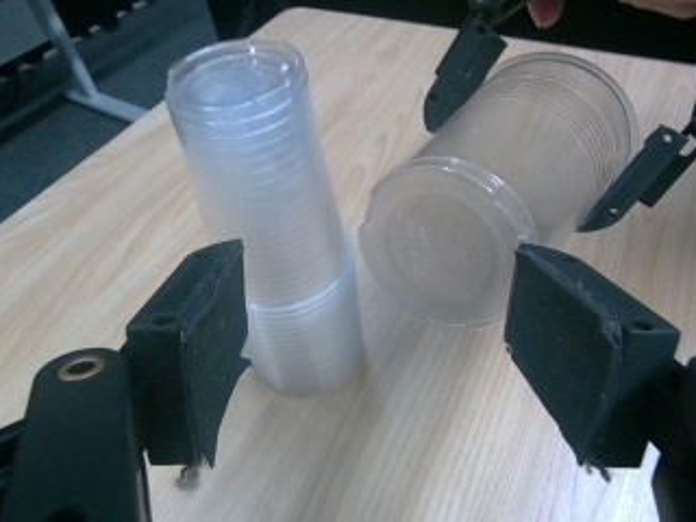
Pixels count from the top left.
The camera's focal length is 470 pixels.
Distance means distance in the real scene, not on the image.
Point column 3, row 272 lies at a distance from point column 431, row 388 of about thirty-four centimetres.
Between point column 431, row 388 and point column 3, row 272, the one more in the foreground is point column 431, row 388.
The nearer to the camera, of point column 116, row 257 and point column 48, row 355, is point column 48, row 355.
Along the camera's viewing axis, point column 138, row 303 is thirty-three centimetres out.
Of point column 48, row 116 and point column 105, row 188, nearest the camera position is point column 105, row 188.
